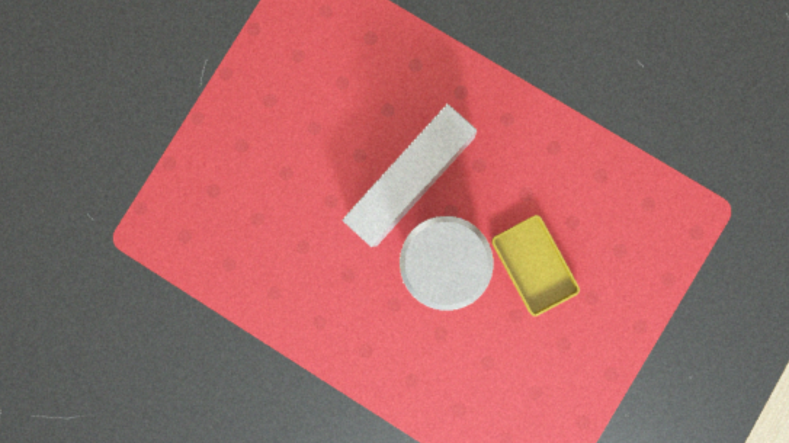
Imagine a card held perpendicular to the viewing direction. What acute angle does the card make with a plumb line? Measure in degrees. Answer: 86
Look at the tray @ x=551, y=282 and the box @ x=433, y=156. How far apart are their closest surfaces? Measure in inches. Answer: 2.7
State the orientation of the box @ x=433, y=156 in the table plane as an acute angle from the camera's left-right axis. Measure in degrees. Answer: 48
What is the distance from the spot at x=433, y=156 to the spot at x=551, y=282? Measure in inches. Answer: 6.0
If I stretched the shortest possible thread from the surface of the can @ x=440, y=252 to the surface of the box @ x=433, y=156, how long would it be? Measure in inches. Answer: 0.7
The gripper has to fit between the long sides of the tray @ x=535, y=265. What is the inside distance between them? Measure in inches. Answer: 1.7
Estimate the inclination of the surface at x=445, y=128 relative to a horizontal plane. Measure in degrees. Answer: 0
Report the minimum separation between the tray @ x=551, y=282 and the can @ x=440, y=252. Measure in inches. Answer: 0.3
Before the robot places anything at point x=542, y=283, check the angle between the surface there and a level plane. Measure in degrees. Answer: 0
